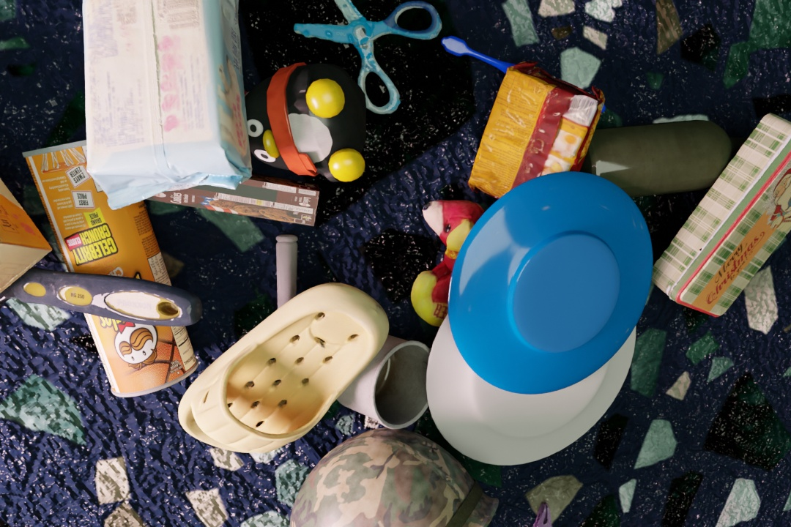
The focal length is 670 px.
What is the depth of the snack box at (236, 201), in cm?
60.0
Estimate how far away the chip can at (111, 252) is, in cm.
58.0
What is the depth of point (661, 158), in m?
0.65
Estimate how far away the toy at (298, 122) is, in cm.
57.9
